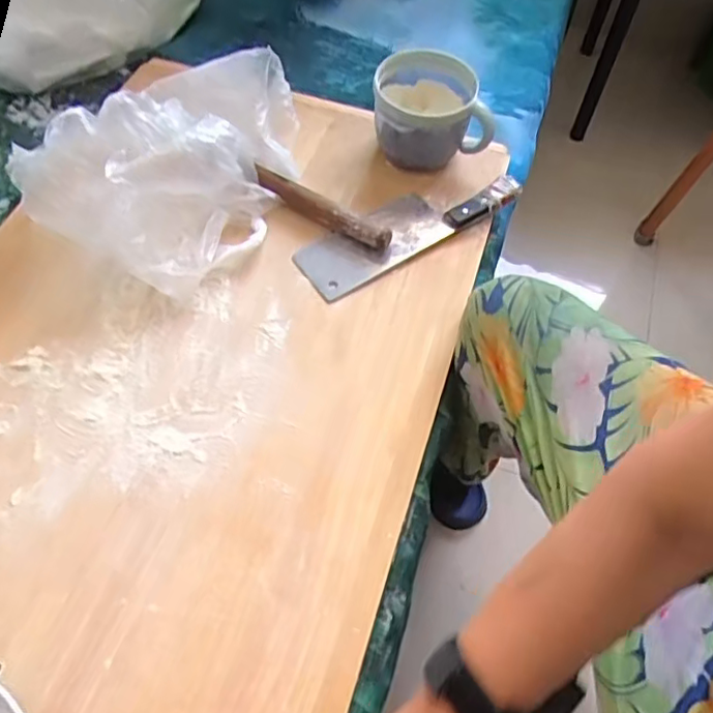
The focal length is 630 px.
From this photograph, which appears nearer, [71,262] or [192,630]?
[192,630]

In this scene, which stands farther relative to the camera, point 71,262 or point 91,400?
point 71,262

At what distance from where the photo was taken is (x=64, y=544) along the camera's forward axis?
1.732 feet

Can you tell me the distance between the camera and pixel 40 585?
513 millimetres

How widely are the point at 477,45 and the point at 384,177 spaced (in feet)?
1.099

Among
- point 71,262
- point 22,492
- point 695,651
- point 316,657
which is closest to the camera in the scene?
point 695,651

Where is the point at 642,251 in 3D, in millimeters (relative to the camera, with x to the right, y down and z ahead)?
(584, -214, 1278)

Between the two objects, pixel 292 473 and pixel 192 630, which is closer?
pixel 192 630

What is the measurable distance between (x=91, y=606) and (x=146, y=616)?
45 mm

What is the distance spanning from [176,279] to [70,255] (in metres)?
0.127

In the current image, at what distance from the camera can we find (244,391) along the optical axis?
602 mm

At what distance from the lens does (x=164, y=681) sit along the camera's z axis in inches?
18.95

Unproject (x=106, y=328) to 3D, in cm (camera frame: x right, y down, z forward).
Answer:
(-25.0, -2.8, 63.2)

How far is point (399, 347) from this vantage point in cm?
63.4

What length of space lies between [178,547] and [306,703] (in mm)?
156

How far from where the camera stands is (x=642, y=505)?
1.008 feet

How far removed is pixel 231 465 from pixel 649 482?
36.4 cm

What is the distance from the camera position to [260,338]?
635 millimetres

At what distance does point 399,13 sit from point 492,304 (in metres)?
0.590

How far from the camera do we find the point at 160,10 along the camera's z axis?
80.6 cm

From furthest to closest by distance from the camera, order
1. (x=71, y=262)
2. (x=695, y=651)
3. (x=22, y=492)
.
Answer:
(x=71, y=262), (x=22, y=492), (x=695, y=651)

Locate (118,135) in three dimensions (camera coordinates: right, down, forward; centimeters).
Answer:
(-22.9, -21.3, 60.4)

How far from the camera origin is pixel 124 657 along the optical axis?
1.604 ft
